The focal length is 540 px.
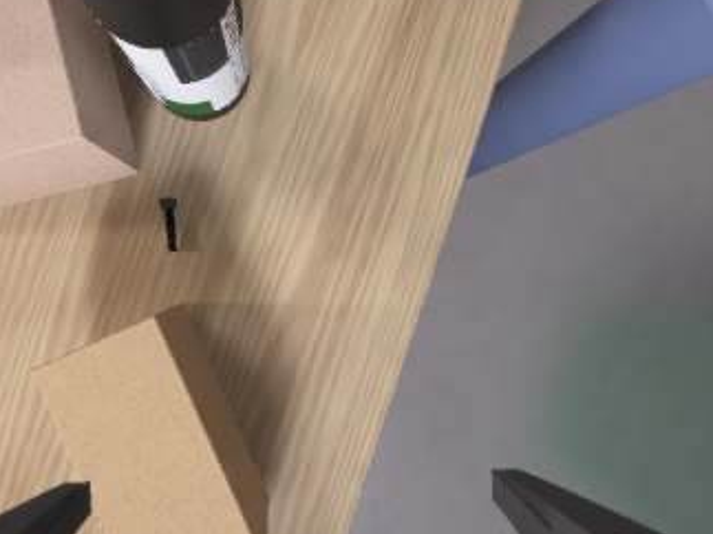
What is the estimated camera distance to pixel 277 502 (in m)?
0.307

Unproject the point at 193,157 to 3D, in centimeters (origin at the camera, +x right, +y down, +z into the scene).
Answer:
(-9.4, -6.2, 29.7)

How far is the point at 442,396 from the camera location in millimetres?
1200

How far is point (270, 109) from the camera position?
0.303 meters

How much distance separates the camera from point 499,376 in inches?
47.94

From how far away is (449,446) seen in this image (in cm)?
120.4

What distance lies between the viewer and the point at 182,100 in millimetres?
256

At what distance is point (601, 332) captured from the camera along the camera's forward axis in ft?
4.100

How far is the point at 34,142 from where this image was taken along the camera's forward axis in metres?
0.200

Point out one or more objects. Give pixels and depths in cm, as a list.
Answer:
- bolt (171, 228): 29.0 cm
- box (160, 460): 22.9 cm
